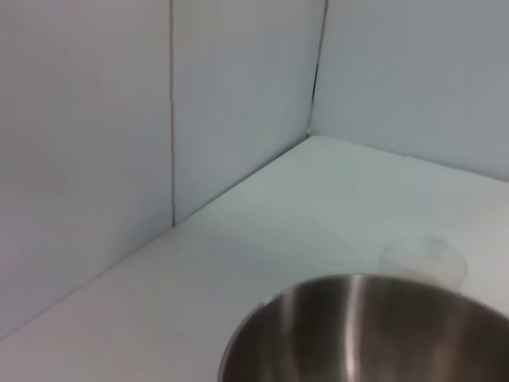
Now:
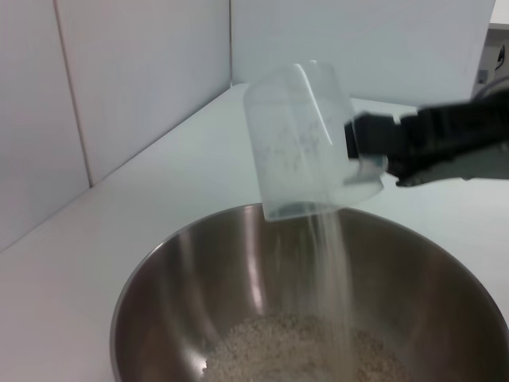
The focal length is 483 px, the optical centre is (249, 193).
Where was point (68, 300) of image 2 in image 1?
[153, 340]
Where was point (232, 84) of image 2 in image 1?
[310, 135]
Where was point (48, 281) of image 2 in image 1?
[133, 317]
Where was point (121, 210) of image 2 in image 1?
[202, 252]
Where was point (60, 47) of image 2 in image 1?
[168, 94]
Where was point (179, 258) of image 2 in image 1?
[275, 318]
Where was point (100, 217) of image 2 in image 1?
[183, 257]
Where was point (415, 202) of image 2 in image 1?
[504, 278]
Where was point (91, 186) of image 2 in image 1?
[174, 225]
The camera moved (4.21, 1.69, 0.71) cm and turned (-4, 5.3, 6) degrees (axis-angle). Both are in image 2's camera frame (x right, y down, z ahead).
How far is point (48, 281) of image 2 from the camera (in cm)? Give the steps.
Match in image 1: (133, 317)
Lens distortion: small
With the camera's turn undone = (133, 317) rotated by (4, -5.3, -6) degrees = (99, 298)
Disparity in x = 99 − 48 = 51 px
Pixels from centre = 99 − 249 = -150 px
Depth = (focal length × move right − pixels from centre × move ahead) ÷ disparity = (483 × 4.21 − (-150) × 0.71) ÷ 51 = (2033.43 − (-106.5)) ÷ 51 = 2139.93 ÷ 51 = 42.0 cm
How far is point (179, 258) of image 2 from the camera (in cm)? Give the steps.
Match in image 1: (275, 318)
Lens distortion: small
With the camera's turn undone = (275, 318) rotated by (4, -5.3, -6) degrees = (241, 281)
Disparity in x = 241 − 179 = 62 px
Pixels from centre = 241 − 249 = -8 px
Depth = (focal length × move right − pixels from centre × move ahead) ÷ disparity = (483 × 4.21 − (-8) × 0.71) ÷ 62 = (2033.43 − (-5.68)) ÷ 62 = 2039.11 ÷ 62 = 32.9 cm
